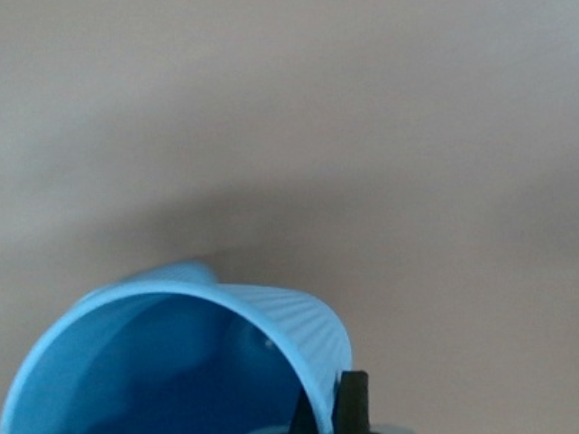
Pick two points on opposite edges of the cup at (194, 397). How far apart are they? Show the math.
Physical span ≈ 8.3 cm
Edges: (9, 391), (333, 402)
Apparent span = √((333 − 9)² + (402 − 391)²) = 324 px
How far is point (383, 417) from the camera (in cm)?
49.7
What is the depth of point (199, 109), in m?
0.46
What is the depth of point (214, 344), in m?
0.23
